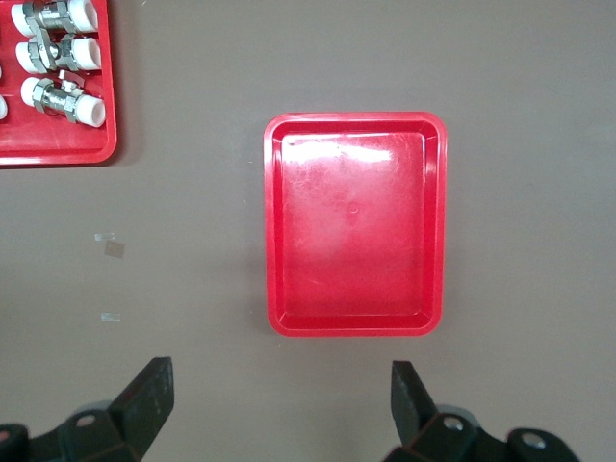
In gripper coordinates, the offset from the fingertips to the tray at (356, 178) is 3.3 inches right, 3.7 inches up and 16.3 inches forward.
